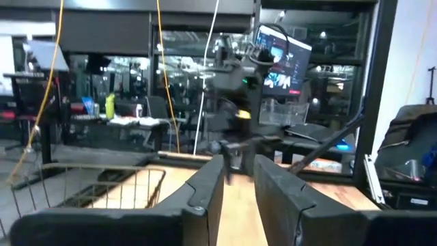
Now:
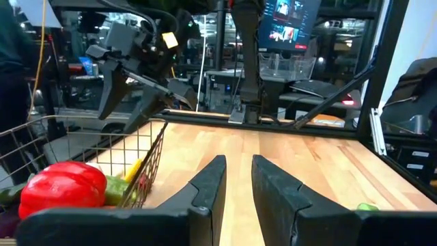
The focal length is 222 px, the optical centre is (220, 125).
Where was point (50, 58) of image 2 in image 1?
[54, 99]
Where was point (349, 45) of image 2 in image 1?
[341, 88]
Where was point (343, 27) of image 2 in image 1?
[334, 71]
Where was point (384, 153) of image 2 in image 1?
[381, 201]
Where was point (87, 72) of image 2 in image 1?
[88, 111]
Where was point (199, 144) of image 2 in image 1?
hidden
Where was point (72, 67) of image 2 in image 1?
[74, 107]
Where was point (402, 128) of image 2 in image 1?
[398, 173]
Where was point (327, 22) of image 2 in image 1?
[319, 67]
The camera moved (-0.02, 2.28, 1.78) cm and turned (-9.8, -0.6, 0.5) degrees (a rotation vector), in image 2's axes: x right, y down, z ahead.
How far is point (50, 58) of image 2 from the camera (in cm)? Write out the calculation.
Same point in image 1: (54, 99)
Lens distortion: small
With the camera's turn undone = (54, 99) rotated by (9.8, 0.6, -0.5) degrees = (51, 61)
Parallax in y = 61 - 58 = 3 px, too small to triangulate
Depth by eye ≈ 186.4 cm
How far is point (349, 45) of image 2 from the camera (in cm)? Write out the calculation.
Same point in image 1: (341, 88)
Lens distortion: small
With the camera's turn undone = (341, 88) rotated by (9.8, 0.6, -0.5) degrees = (349, 46)
Parallax in y = 46 - 45 = 1 px, too small to triangulate
Depth by eye ≈ 327.2 cm
